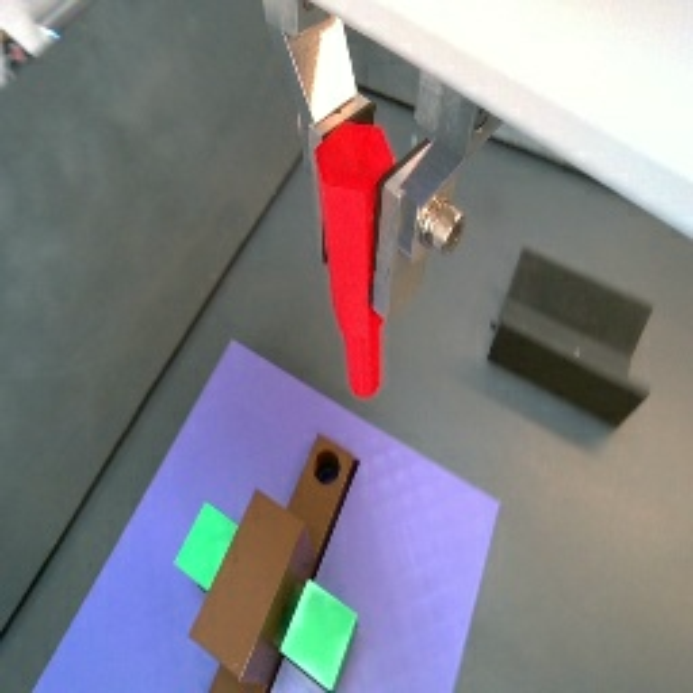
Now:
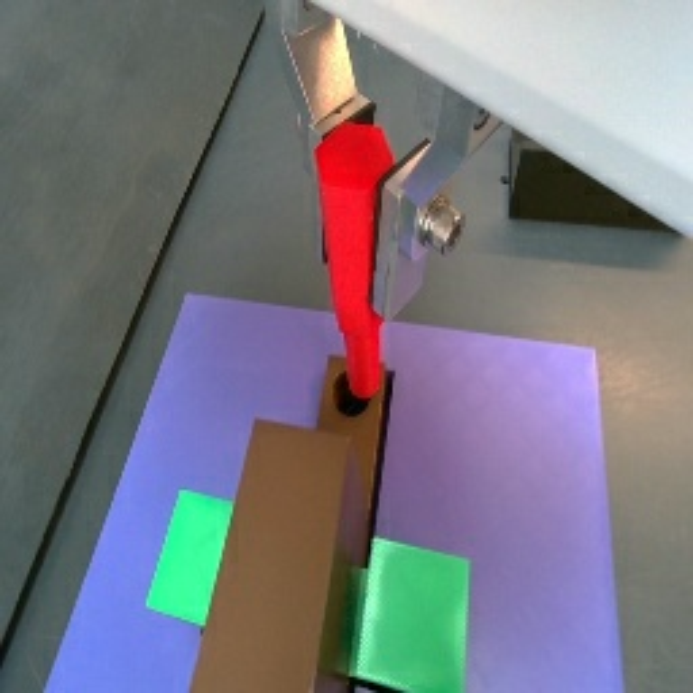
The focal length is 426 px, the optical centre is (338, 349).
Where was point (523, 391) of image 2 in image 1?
[441, 512]
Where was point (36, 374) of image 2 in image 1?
[117, 352]
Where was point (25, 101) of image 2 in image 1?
[146, 145]
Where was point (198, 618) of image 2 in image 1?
[205, 585]
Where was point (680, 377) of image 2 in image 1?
[572, 540]
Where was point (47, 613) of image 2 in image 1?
[95, 522]
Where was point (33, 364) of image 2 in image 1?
[116, 344]
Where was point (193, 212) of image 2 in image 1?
[250, 253]
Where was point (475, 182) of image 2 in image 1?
[469, 318]
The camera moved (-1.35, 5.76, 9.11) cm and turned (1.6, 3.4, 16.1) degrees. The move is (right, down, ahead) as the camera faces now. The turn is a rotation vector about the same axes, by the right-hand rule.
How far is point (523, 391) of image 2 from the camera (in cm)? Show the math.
Same point in image 1: (441, 512)
Lens distortion: small, but non-square pixels can throw off triangulation
Estimated depth ~ 20.6 cm
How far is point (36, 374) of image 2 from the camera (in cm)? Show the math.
Same point in image 1: (117, 352)
Lens distortion: small
With the camera's turn undone = (117, 352) rotated by (-1.6, -3.4, -16.1) degrees = (95, 431)
Disparity in x = 95 - 36 = 59 px
Pixels from centre = 95 - 338 = -243 px
Depth = (focal length * move right - pixels from centre * move ahead) / disparity = (426 * (-1.35) - (-243) * 9.11) / 59 = (-575.1 - (-2213.73)) / 59 = 1638.63 / 59 = 27.8 cm
